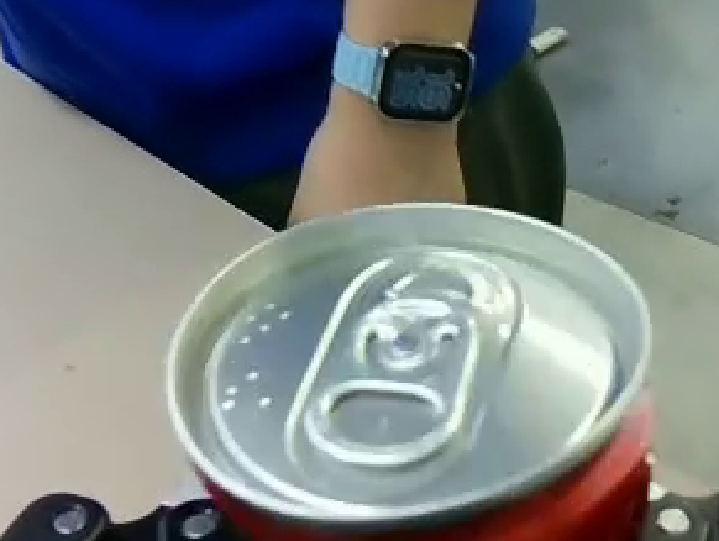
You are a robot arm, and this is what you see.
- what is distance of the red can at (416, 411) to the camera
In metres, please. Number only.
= 0.095
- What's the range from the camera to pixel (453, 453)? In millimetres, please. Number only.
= 90
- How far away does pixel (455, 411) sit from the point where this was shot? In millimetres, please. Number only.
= 93
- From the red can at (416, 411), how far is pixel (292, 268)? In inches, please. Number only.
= 1.2
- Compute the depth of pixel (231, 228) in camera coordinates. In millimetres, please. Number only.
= 364
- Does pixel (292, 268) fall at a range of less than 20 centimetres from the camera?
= Yes.
